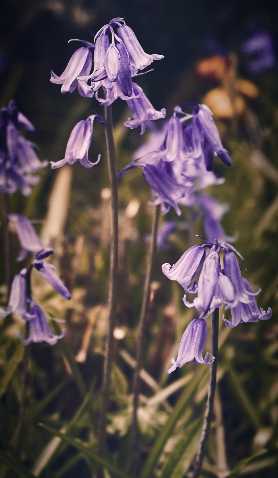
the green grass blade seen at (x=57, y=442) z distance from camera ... 24.2cm
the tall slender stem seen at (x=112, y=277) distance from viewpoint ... 19.8cm
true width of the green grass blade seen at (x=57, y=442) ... 0.6cm
